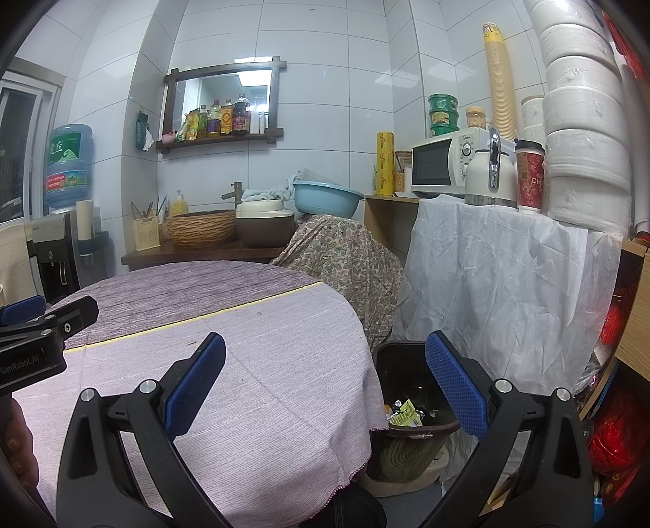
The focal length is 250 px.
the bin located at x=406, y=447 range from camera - 37.7 cm
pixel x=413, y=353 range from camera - 62.0 cm
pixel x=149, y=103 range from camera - 92.9 cm
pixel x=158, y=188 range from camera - 122.2 cm
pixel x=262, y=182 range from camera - 134.8 cm
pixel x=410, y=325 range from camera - 86.6 cm
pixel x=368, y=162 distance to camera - 142.5 cm
